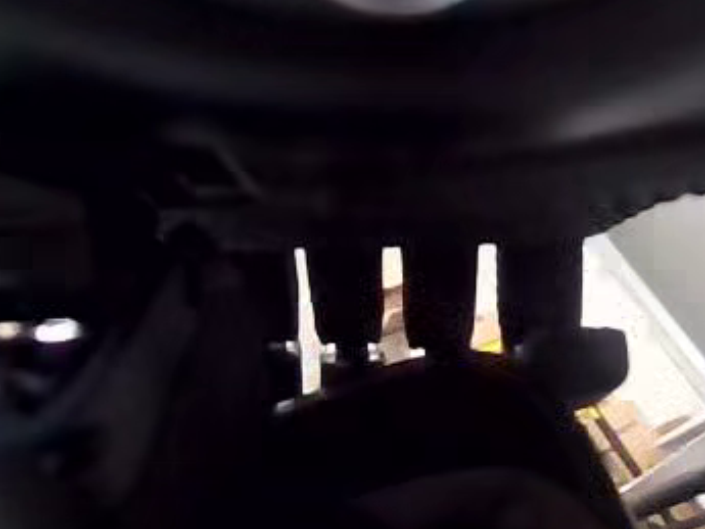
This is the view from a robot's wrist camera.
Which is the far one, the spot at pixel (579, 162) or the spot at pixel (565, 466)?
the spot at pixel (565, 466)
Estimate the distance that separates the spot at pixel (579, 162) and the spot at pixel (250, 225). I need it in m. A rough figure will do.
~0.04 meters
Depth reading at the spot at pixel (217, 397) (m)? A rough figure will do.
~0.07 meters
